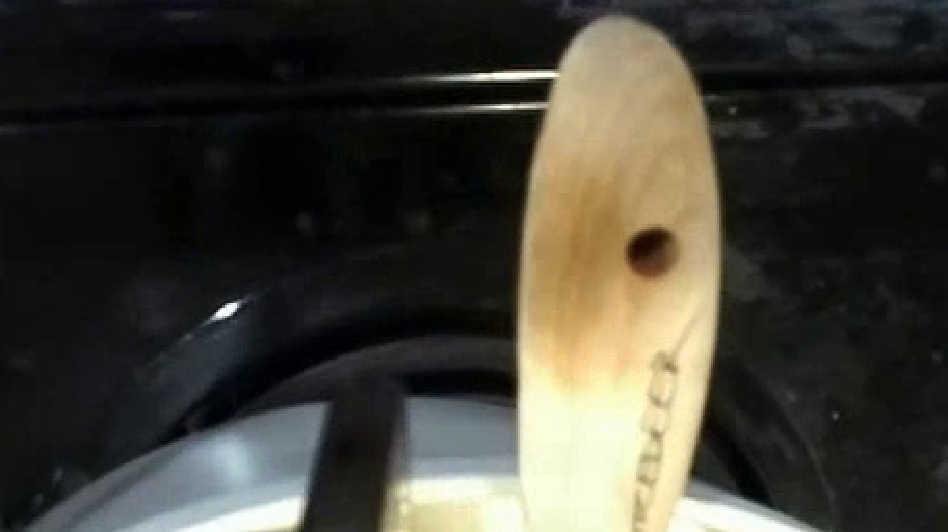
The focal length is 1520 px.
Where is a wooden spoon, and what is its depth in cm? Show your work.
Position in the image: (624, 185)
Endpoints: (517, 356), (710, 364)
Size in the image = √((710 - 517)² + (364 - 356)²) = 193 px
True size ≈ 2.2 cm
Depth = focal length × true size / size in the image = 1520 × 2.2 / 193 = 17.3 cm
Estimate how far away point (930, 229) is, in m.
0.349
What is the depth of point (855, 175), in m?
0.342
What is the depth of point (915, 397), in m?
0.356
